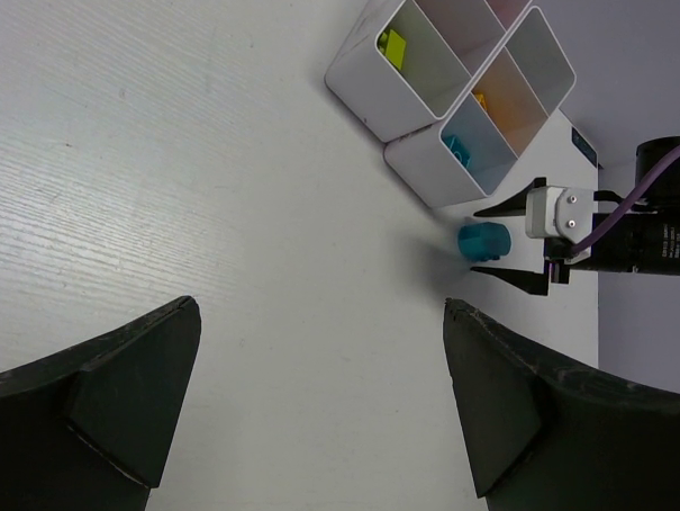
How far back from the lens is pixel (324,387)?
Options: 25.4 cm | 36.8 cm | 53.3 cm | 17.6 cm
36.8 cm
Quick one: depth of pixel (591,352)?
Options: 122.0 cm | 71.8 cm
71.8 cm
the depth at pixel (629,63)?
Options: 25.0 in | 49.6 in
25.0 in
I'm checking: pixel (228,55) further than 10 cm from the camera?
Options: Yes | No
Yes
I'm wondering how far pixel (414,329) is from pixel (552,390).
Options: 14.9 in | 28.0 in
14.9 in
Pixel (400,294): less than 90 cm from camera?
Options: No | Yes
Yes
